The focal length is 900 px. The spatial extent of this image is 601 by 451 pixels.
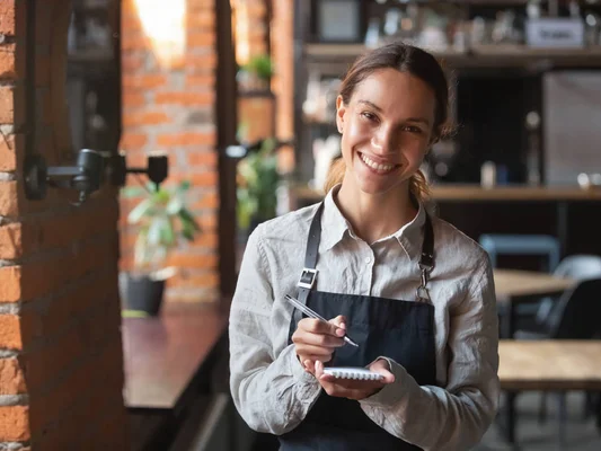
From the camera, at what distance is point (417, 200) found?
5.10 ft

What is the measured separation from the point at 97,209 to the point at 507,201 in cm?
554

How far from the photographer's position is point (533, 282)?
4761 millimetres

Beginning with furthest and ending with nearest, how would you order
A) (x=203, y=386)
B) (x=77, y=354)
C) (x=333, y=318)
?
1. (x=203, y=386)
2. (x=77, y=354)
3. (x=333, y=318)

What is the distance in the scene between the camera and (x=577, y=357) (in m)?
2.83

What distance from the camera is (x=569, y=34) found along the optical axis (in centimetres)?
734

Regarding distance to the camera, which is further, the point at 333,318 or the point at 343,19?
the point at 343,19

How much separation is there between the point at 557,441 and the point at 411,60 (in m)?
3.57

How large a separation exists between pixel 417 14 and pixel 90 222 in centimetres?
619

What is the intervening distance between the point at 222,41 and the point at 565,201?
3709 mm

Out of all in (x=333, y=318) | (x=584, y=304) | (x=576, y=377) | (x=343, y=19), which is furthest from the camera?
(x=343, y=19)

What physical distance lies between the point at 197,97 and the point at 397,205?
2.55 m

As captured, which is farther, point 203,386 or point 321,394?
point 203,386

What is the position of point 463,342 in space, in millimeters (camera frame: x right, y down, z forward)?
(258, 184, 1419)

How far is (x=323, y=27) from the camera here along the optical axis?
7.65 meters

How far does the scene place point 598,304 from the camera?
4311mm

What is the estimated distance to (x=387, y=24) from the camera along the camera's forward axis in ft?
25.0

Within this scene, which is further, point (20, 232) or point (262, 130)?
point (262, 130)

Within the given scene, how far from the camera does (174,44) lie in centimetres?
391

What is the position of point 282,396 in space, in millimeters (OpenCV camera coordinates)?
(-28, 268, 1414)

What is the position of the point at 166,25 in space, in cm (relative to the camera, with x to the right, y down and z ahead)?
(-58, -86, 389)

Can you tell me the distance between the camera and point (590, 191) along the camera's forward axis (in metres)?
6.70

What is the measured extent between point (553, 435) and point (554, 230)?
2913mm
